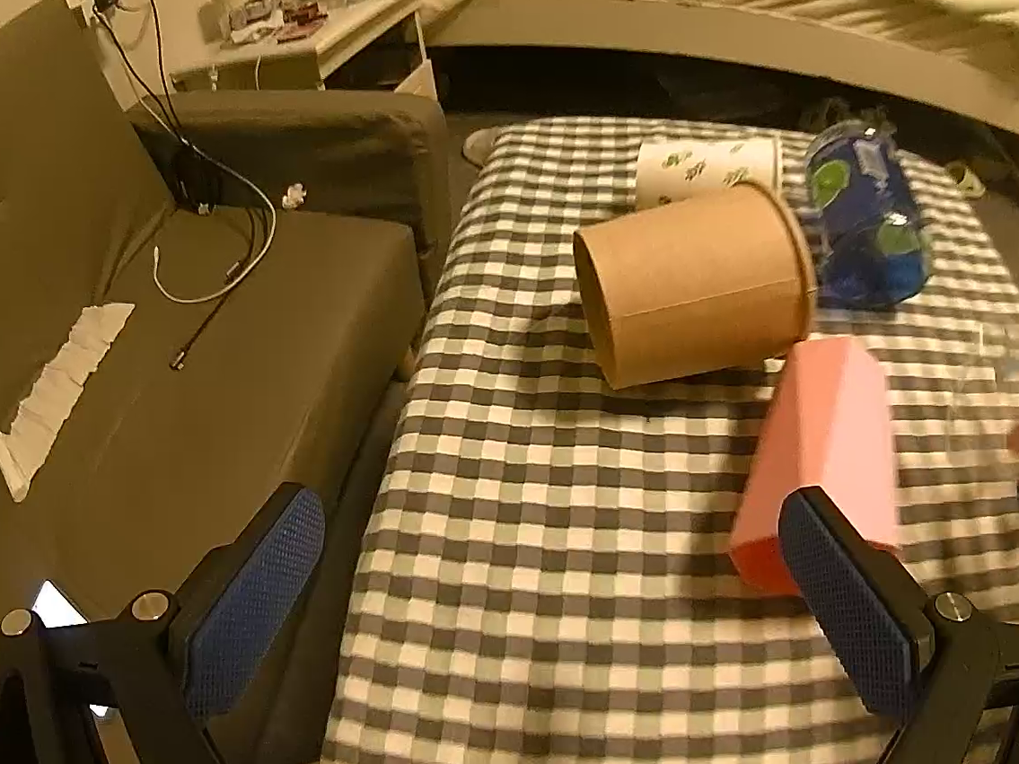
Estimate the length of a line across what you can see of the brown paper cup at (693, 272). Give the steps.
Real size: about 7.3 cm
Endpoints: (675, 203), (719, 368)
Size in pixels = sqrt((719 - 675)^2 + (368 - 203)^2) = 171 px
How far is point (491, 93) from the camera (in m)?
1.552
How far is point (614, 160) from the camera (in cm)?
38.9
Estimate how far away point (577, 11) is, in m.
1.150
